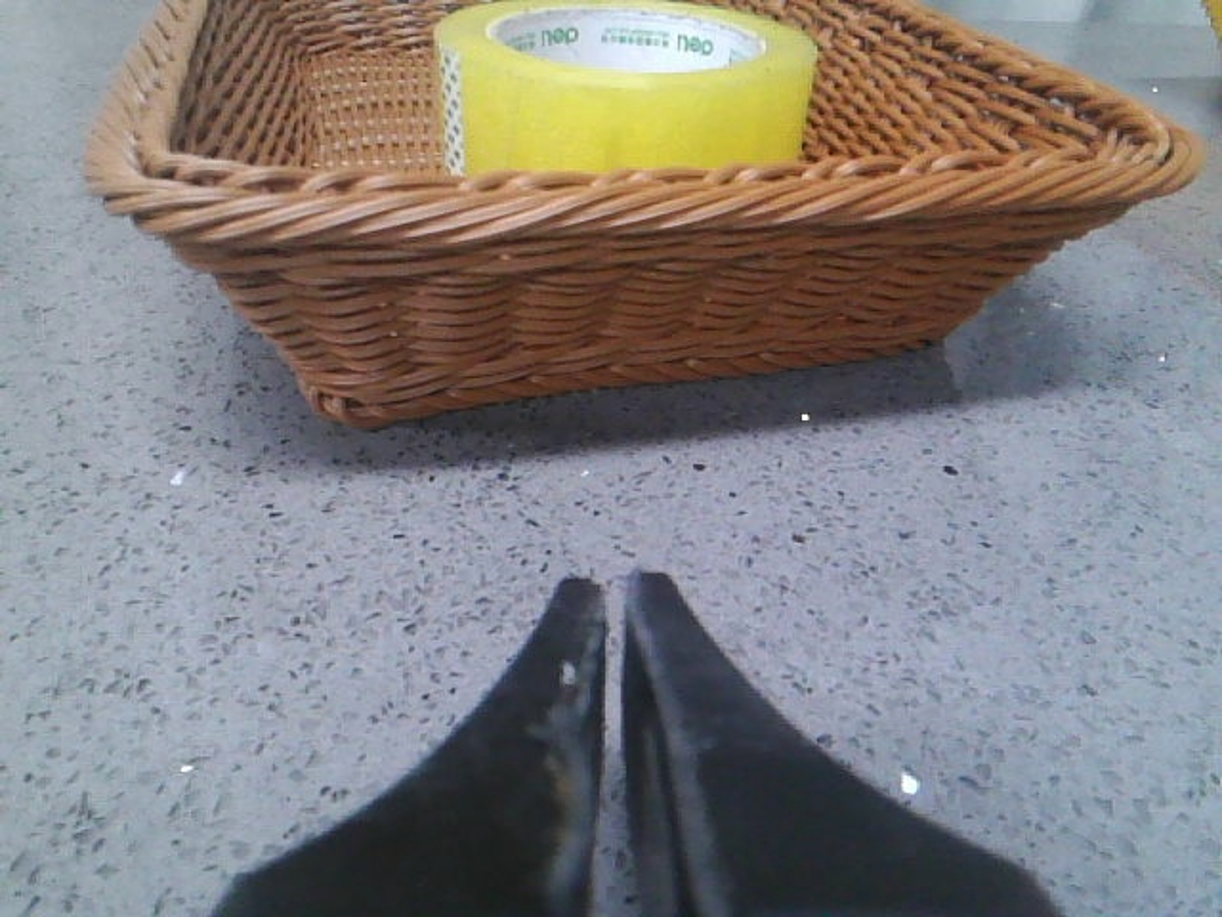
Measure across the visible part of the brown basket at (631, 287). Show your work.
Real span ≈ 19.9 cm
Opposite edges: (117, 213), (1121, 213)
Span in pixels = 1121 - 117 = 1004 px
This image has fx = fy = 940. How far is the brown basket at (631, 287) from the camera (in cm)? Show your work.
Distance = focal length * real span / span in pixels = 940 * 19.9 / 1004 = 18.6 cm
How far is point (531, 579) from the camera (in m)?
0.183
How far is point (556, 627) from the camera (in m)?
0.095
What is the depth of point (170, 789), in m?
0.143
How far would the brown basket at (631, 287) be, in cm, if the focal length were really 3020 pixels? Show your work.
Distance = focal length * real span / span in pixels = 3020 * 19.9 / 1004 = 59.9 cm
